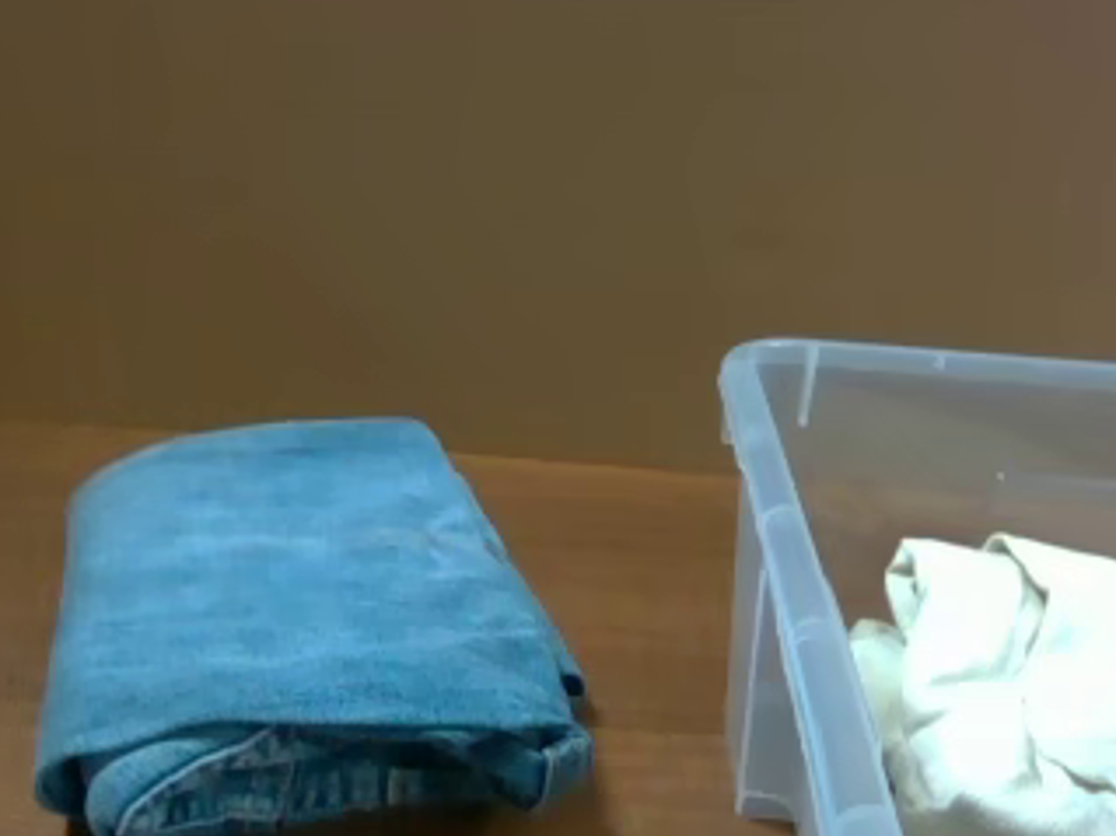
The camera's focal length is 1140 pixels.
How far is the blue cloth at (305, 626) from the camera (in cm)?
38.7
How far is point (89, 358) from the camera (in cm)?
61.9
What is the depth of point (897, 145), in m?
0.526
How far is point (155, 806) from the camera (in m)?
0.327
